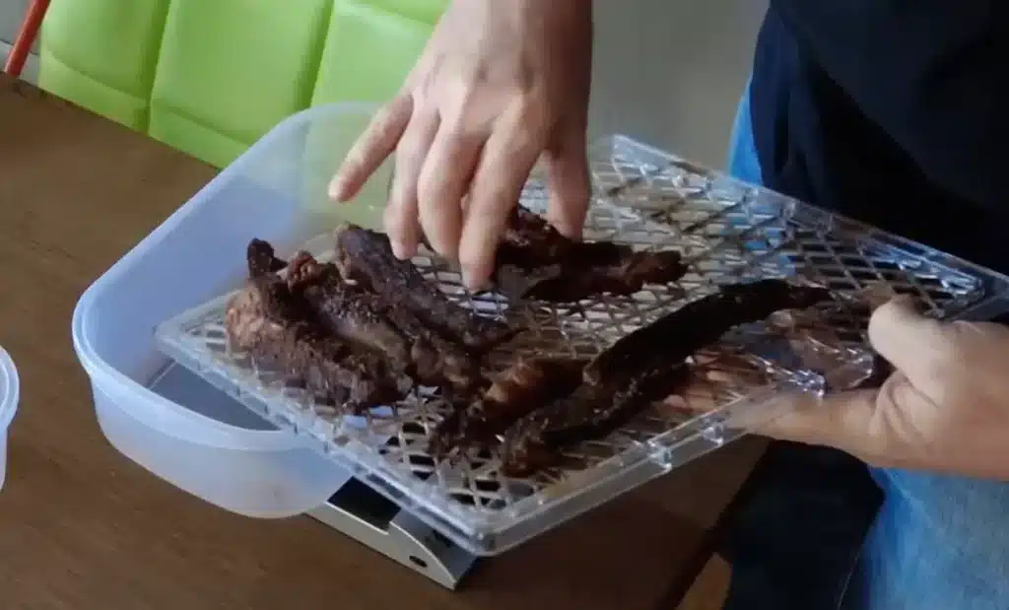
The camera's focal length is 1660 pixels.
[request] Width across the clear plastic container at <187, 279>, please. In metres, please. Just the number.
[reply] 0.205
[request] Please give distance of the clear plastic container at <187, 279> from the strip of jerky at <703, 324>. In metres, please. Just the number.
[reply] 0.309
[request] Looking at this photo, what's the depth of the strip of jerky at <703, 324>, in metres? Just the number.
[reply] 0.857
